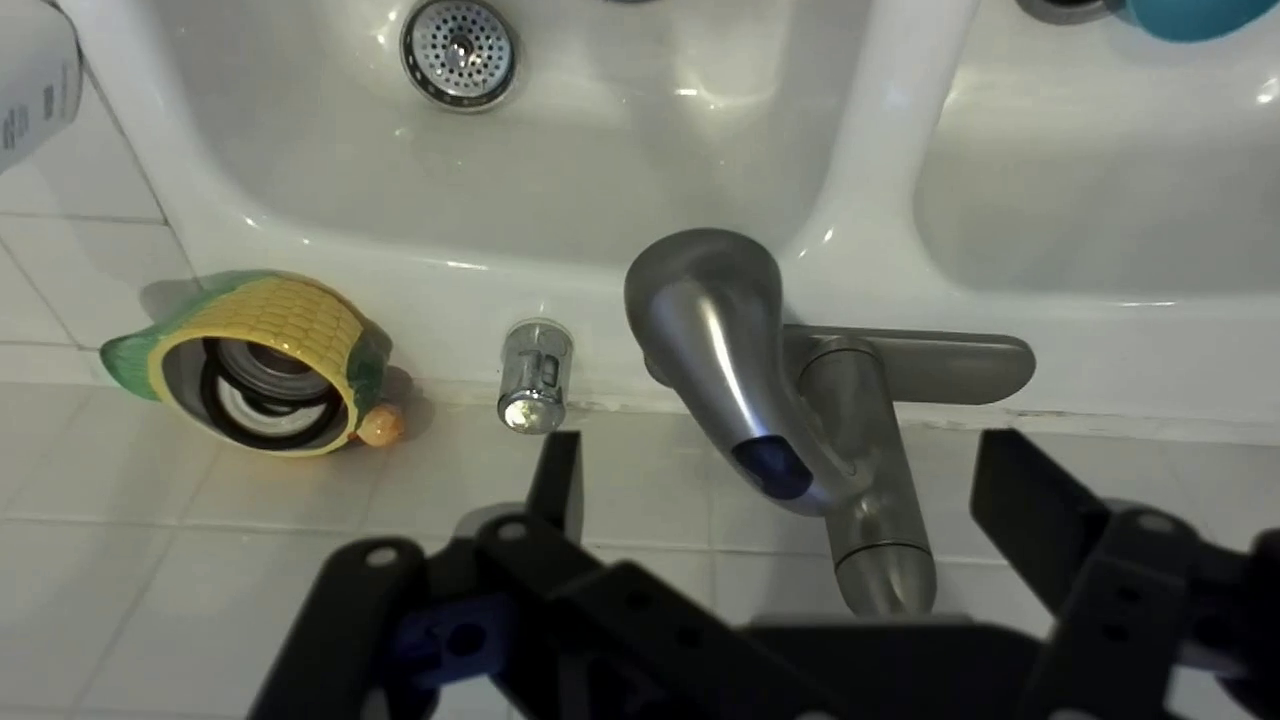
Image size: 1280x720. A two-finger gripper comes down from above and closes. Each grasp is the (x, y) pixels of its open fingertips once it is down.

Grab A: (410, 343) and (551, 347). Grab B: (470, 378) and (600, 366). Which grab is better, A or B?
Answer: B

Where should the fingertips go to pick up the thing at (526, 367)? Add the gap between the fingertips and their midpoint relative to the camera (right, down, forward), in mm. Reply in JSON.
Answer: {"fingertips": [[486, 367], [586, 385]], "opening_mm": 63, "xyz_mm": [-67, 7, 454]}

